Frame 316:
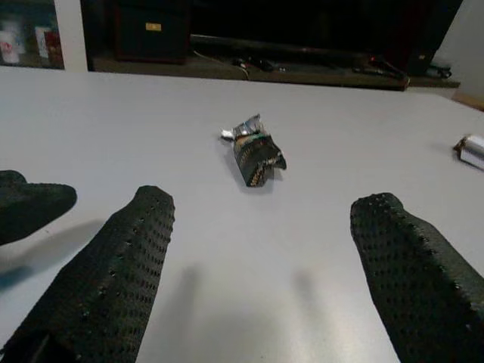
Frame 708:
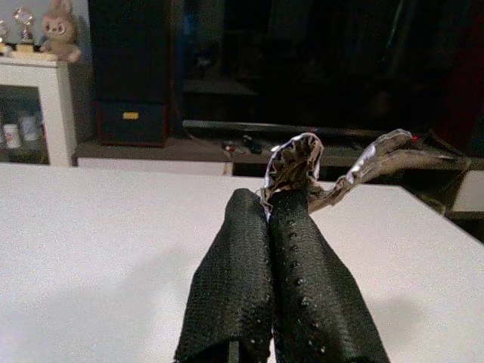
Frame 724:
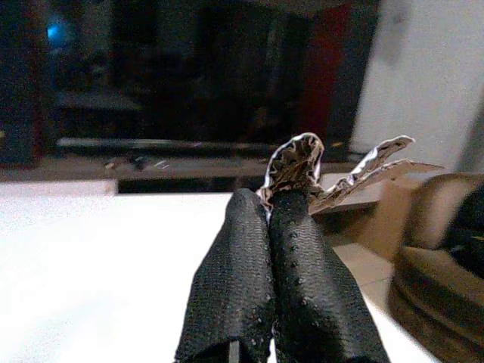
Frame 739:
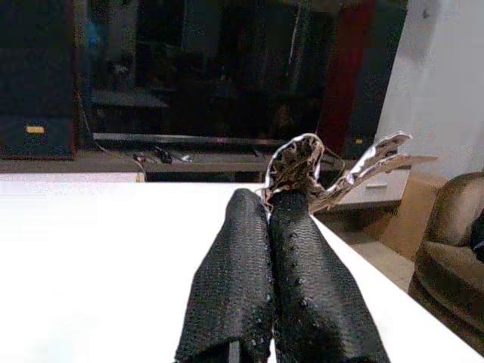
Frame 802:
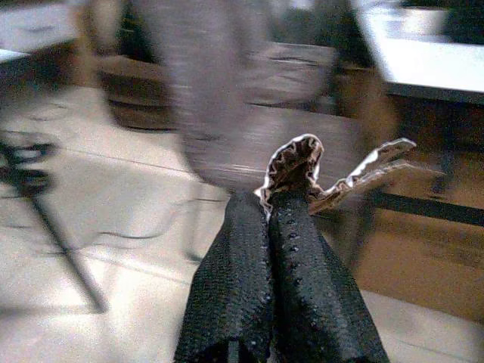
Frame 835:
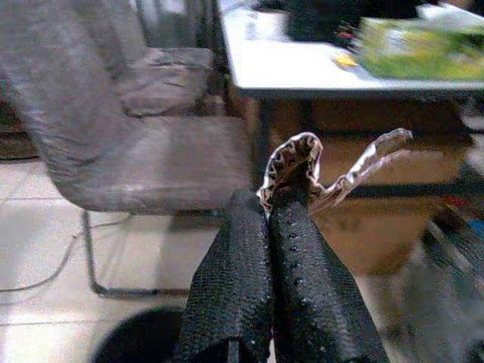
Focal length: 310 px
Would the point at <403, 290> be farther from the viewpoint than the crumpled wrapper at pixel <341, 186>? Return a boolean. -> true
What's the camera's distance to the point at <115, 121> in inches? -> 36.3 inches
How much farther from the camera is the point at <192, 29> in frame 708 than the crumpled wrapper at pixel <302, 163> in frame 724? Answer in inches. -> 36.1 inches
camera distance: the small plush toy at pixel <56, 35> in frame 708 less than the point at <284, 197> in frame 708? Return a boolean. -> false
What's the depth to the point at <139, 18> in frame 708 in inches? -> 35.4 inches
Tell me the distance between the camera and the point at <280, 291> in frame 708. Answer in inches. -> 2.5 inches
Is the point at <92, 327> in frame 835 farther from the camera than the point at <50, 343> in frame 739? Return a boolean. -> true
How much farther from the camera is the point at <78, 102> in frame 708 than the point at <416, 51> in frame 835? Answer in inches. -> 23.1 inches
